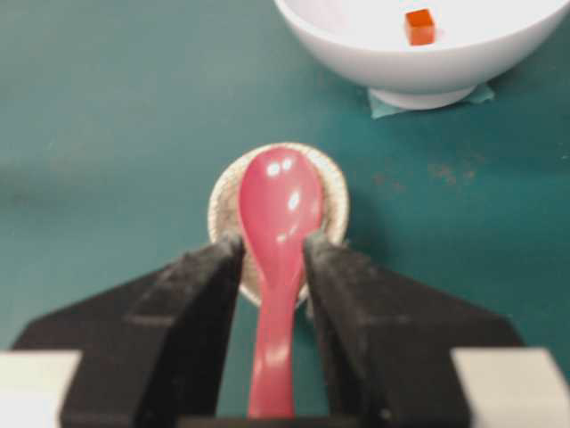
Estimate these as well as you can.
Any idea how far the bowl @ <428, 67> is from the spoon @ <278, 209>? No need to be exact.
=> 0.09 m
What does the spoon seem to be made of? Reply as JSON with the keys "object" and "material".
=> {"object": "spoon", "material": "plastic"}
Who is nearer to the camera, the spoon @ <278, 209> or the spot at <119, 221>?
=> the spoon @ <278, 209>
Guess how far the bowl @ <428, 67> is from the lens. No need to be exact.
=> 0.26 m
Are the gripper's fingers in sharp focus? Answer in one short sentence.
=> No, the gripper's fingers look blurry.
The spot at <98, 301> nearer to the lens than the dish @ <334, 192>? Reply YES or NO.
=> YES
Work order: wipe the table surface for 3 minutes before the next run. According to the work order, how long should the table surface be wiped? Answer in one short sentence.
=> The table surface should be wiped for 3 minutes.
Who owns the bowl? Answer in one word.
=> Unknown
